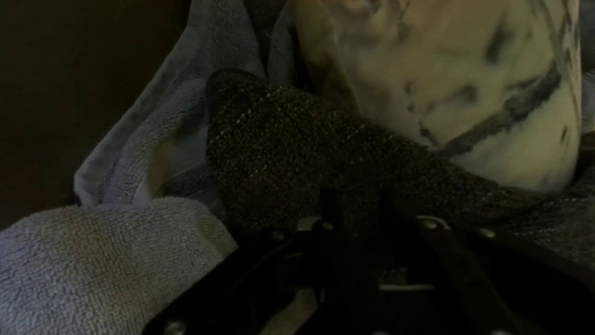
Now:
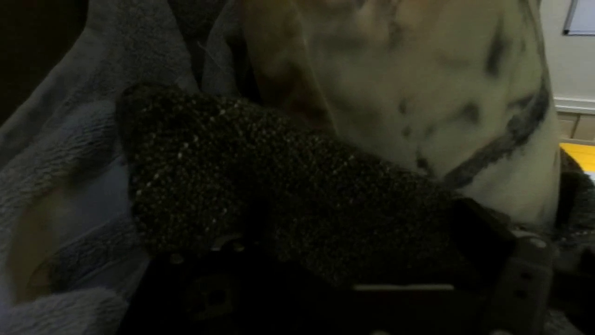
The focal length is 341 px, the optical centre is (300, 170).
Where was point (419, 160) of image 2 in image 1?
[422, 130]
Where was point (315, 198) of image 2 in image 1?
[335, 153]
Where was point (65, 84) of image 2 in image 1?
[174, 67]
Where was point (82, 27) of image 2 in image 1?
[186, 25]
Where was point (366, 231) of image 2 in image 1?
[373, 180]
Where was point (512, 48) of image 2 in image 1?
[514, 38]
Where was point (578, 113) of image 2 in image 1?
out of view
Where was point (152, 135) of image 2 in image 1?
[228, 105]
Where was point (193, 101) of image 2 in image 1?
[250, 86]
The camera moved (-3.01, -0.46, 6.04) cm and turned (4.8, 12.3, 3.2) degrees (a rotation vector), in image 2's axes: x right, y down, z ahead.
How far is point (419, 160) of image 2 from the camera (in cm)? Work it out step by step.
Same point in image 1: (422, 130)
Lens distortion: small
With the camera's turn undone = (422, 130) rotated by (-4.8, -12.3, -3.2) degrees = (342, 156)
Parallax in x = 342 - 419 = -77 px
Pixels from centre = 342 - 300 = 42 px
Depth = (focal length * move right - pixels from centre * move ahead) / parallax = (341 * (-3.01) - 42 * 6.04) / (-77) = (-1026.41 - 253.68) / (-77) = -1280.09 / (-77) = 16.6 cm
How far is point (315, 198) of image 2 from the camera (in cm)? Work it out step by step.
Same point in image 1: (335, 153)
Lens distortion: small
With the camera's turn undone = (335, 153) rotated by (-4.8, -12.3, -3.2) degrees = (261, 182)
Parallax in x = 261 - 315 = -54 px
Pixels from centre = 261 - 300 = -39 px
Depth = (focal length * move right - pixels from centre * move ahead) / parallax = (341 * (-3.01) - (-39) * 6.04) / (-54) = (-1026.41 - (-235.56)) / (-54) = -790.85 / (-54) = 14.6 cm
